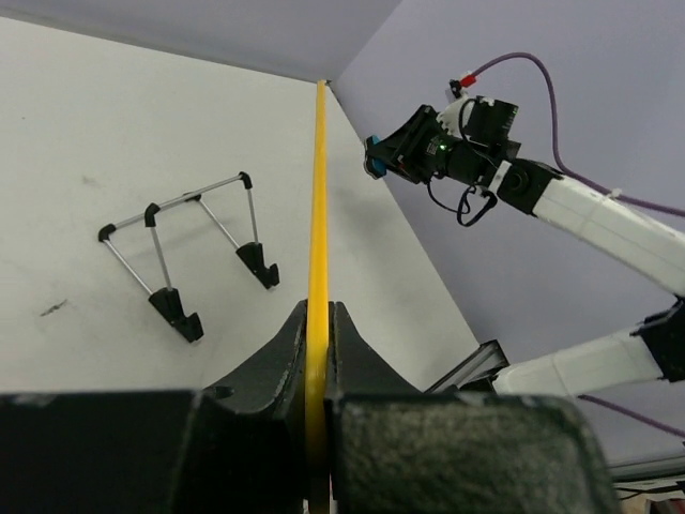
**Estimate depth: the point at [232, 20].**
About 78.0 cm.

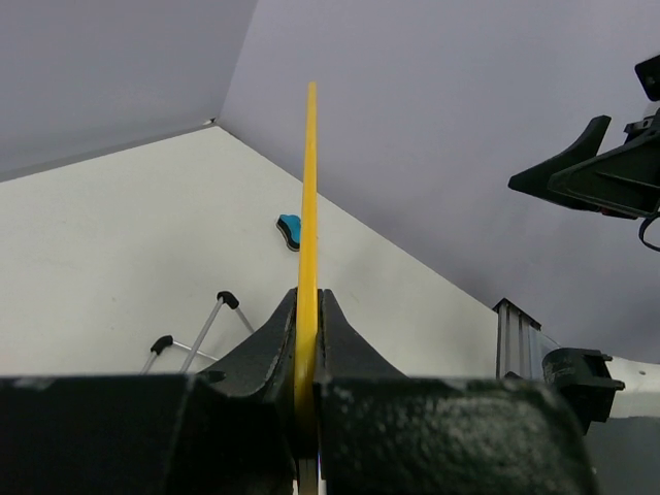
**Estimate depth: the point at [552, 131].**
About 68.3 cm.

